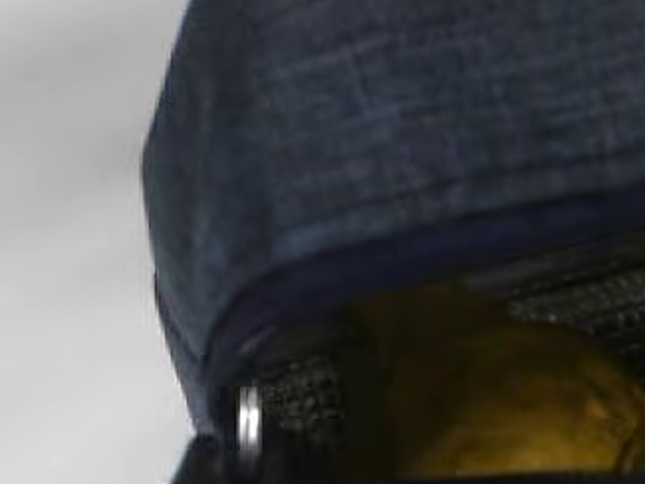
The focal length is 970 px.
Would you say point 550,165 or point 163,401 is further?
point 163,401

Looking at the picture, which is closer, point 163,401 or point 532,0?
point 532,0

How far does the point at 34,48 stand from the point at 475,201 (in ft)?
0.981

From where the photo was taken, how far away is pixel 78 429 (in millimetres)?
273

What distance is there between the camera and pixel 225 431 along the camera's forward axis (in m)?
0.113

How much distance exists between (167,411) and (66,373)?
3.3 cm

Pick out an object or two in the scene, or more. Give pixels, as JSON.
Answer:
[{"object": "pear", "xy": [501, 393]}]

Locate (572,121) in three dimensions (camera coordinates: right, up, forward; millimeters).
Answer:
(26, 12, 103)

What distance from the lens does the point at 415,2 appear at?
4.26 inches

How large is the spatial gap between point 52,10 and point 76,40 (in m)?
0.020

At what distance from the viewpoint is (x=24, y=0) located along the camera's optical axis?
381mm

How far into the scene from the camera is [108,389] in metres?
0.281

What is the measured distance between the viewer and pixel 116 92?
35.3 centimetres

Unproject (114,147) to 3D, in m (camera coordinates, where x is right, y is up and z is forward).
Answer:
(-0.073, 0.033, 0.337)

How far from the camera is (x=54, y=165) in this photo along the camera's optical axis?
0.331 meters

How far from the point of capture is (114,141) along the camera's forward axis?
1.112ft

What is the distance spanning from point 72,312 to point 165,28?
130mm
